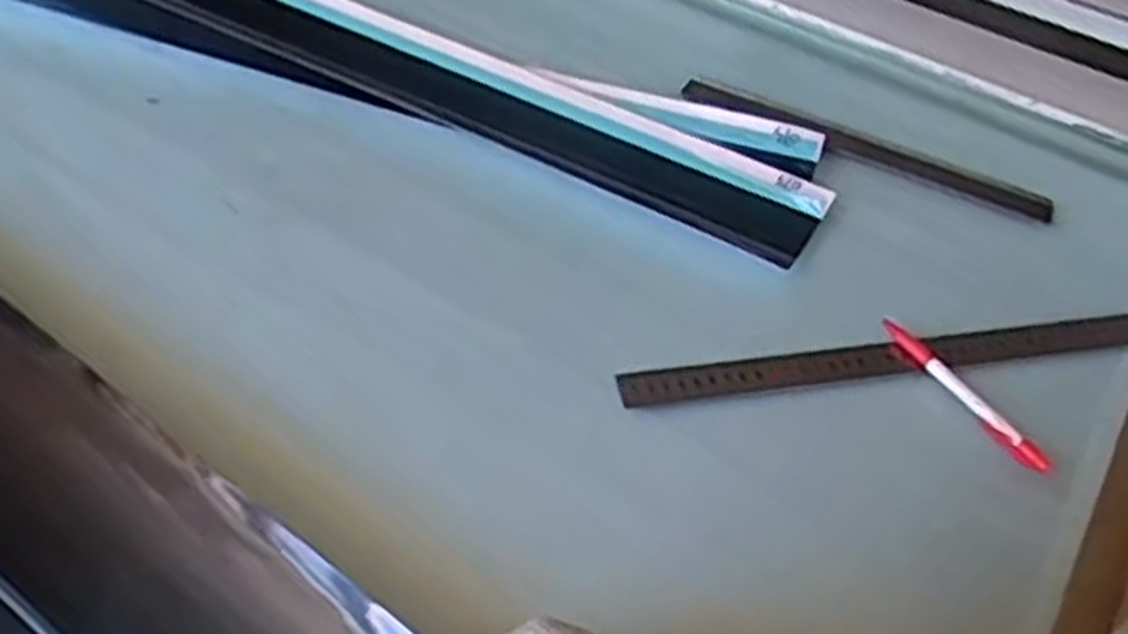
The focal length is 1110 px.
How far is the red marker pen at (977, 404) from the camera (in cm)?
69.5
